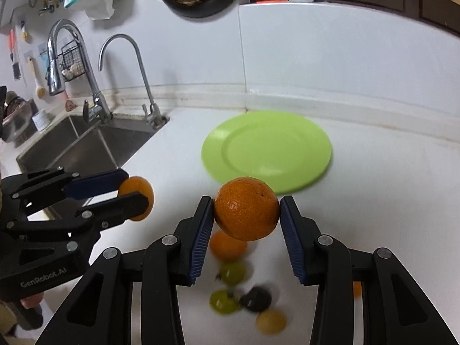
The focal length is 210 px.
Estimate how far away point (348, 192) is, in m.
0.269
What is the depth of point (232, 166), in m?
0.327
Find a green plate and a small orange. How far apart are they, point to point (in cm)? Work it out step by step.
Green plate: pixel (279, 149), depth ≈ 35.4 cm
Small orange: pixel (246, 206), depth ≈ 10.8 cm
Difference in the image plane ≈ 6.4 cm
Depth difference = 35.4 - 10.8 = 24.6 cm
Distance = sqrt(difference in the image plane^2 + depth difference^2) = sqrt(6.4^2 + 24.6^2) = 25.4 cm
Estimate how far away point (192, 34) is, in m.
0.426
